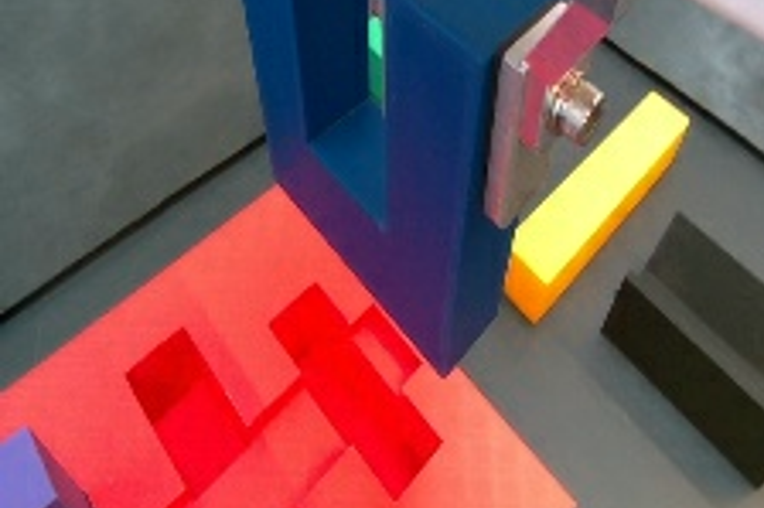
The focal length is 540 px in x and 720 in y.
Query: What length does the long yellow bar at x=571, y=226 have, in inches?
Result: 8 inches
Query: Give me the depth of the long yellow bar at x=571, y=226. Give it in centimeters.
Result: 37 centimeters
